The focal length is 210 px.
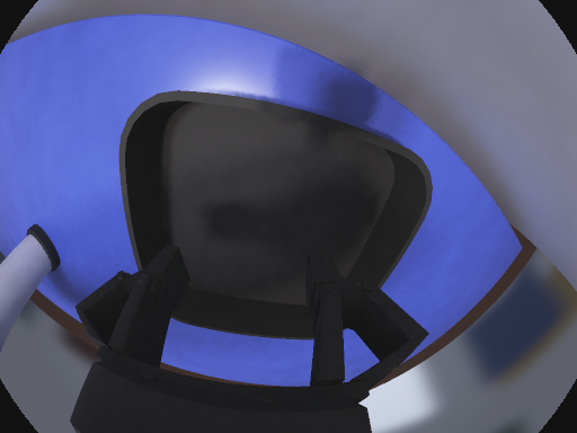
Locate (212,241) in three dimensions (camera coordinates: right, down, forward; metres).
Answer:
(-0.069, 0.023, 0.177)

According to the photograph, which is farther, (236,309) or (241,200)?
(236,309)

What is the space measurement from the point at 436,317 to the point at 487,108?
0.407 m

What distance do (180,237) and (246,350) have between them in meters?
0.251

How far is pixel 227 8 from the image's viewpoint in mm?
107

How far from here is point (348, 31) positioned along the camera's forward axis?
0.317 ft

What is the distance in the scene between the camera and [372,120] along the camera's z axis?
13.4 cm

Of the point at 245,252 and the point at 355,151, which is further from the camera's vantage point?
the point at 245,252

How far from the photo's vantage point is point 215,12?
0.389 ft

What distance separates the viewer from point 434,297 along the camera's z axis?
0.267 m

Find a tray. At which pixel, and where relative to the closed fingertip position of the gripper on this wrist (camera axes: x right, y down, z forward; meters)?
(264, 204), offset (0.005, -0.036, 0.059)

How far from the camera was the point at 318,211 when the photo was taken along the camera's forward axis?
0.550 feet

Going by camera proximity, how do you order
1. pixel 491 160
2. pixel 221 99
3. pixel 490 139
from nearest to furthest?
pixel 221 99 < pixel 490 139 < pixel 491 160

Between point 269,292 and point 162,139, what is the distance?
18.3cm

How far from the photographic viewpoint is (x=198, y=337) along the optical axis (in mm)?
278

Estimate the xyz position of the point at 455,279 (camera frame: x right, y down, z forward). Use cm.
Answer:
(27.7, 10.3, 25.0)

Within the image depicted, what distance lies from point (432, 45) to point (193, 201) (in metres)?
0.197

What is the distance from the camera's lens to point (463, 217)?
0.612 feet
